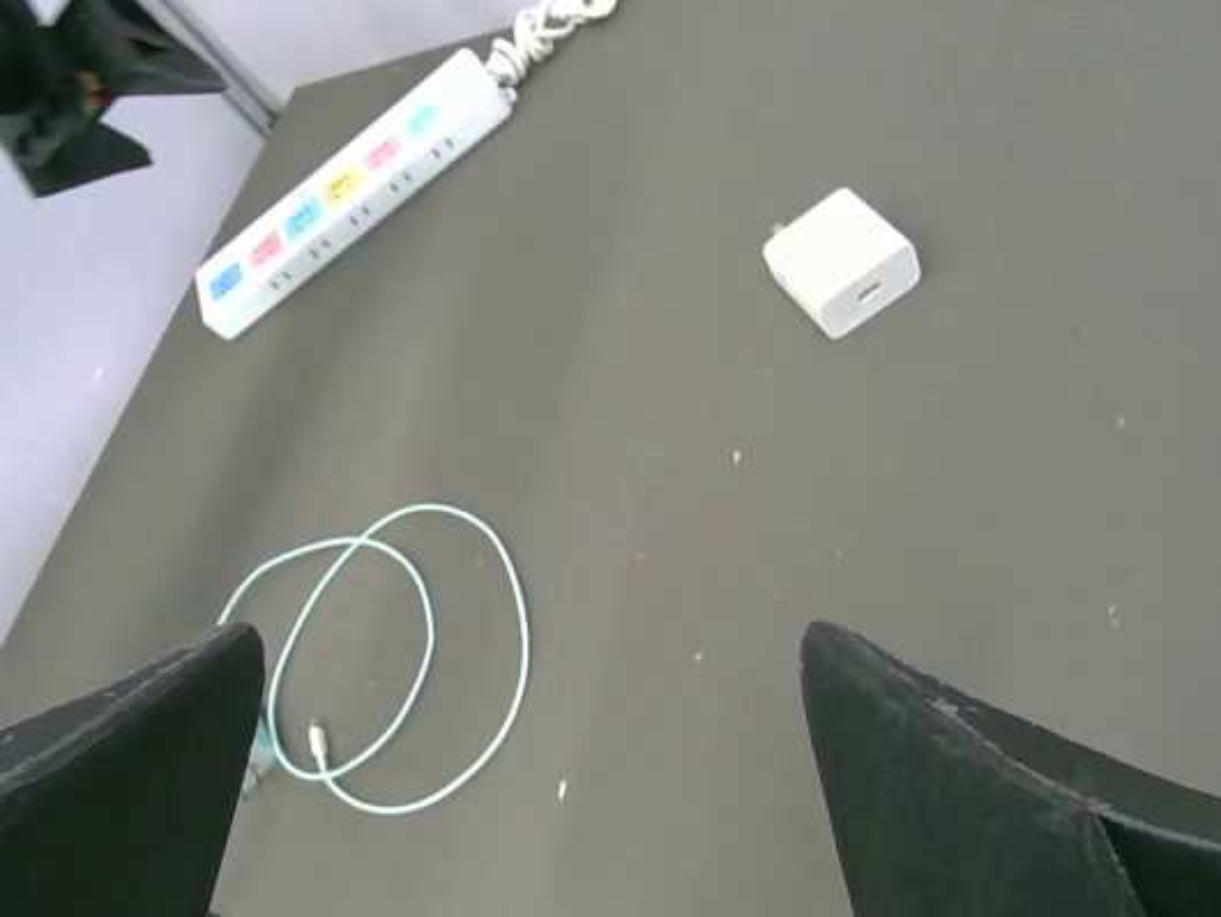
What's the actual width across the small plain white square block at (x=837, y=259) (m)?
Roughly 0.057 metres.
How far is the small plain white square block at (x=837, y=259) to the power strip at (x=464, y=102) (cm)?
It comes to 37.1 centimetres.
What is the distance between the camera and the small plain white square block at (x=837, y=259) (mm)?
About 443 millimetres from the camera.
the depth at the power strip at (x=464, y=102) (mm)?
That's 685 millimetres.
